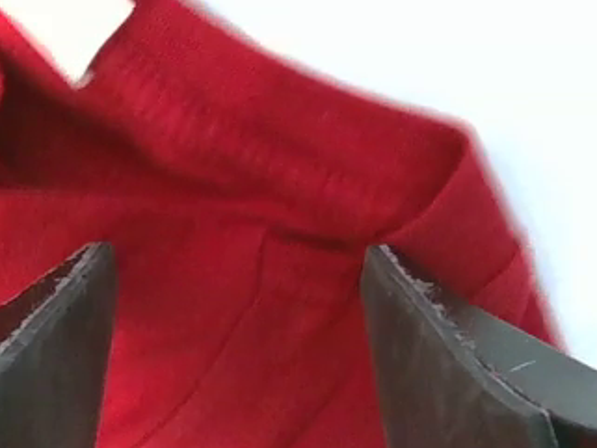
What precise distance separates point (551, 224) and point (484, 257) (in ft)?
0.06

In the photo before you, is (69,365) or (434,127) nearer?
(69,365)

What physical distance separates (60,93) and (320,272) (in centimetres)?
7.2

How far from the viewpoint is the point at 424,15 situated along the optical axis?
16.5 centimetres

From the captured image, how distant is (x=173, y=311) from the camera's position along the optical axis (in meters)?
0.17

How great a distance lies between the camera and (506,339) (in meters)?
0.10

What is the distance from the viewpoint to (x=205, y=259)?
164mm

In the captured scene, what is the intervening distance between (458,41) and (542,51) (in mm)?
18

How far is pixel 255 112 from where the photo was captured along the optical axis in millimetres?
159

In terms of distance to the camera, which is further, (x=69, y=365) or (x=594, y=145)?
(x=594, y=145)

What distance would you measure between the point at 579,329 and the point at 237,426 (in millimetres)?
80

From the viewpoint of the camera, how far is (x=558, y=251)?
0.538 feet

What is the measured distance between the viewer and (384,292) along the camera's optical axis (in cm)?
13.5

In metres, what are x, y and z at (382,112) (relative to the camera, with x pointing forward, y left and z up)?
(0.159, -0.018, 0.024)

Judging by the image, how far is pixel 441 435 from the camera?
3.89 inches

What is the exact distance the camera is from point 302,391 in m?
0.17

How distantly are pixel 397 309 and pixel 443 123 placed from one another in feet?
0.17

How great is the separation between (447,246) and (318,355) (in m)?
0.04

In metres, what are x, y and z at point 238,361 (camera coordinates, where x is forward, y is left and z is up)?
(0.168, 0.014, -0.032)

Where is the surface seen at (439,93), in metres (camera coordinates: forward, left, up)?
(0.166, -0.031, 0.029)
